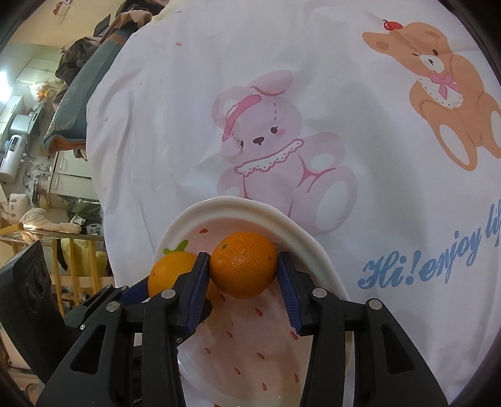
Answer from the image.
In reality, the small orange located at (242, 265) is 3.8 centimetres wide.
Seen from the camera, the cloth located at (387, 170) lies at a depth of 8.3 centimetres.
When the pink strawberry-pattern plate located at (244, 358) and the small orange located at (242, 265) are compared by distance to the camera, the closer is the small orange.
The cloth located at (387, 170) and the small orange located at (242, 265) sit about 9.5 centimetres from each other.
